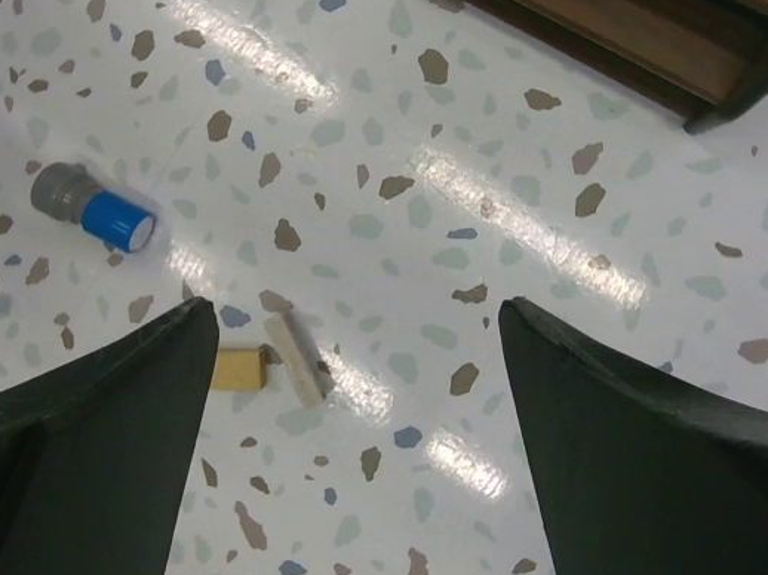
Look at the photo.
Which direction, right or left, do you sweep the tan eraser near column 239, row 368 to get it farther from the gripper, as the camera sees it?

Left.

Which edge of the photo, left or right, is the tan eraser farther from?

Right.

